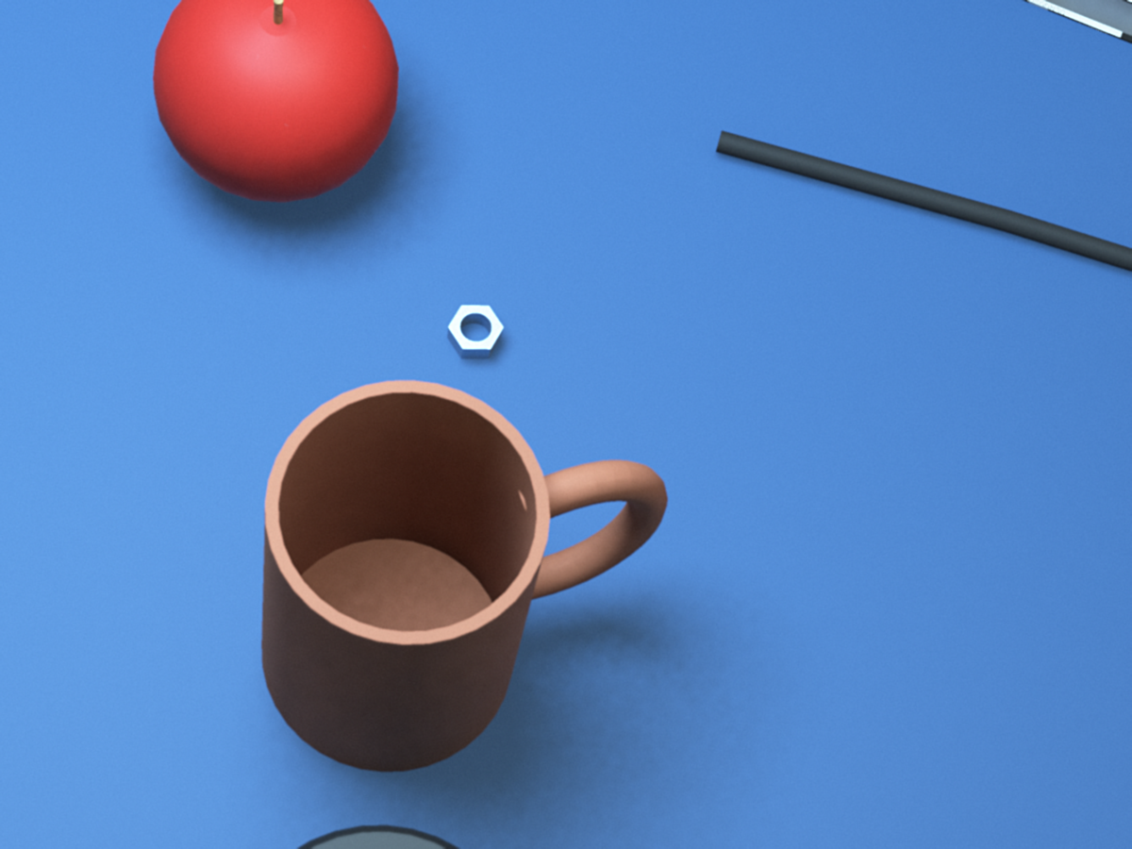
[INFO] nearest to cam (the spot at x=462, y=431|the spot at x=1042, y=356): the spot at x=462, y=431
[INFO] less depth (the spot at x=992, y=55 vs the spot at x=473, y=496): the spot at x=473, y=496
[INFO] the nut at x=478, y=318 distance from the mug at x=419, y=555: 7 cm
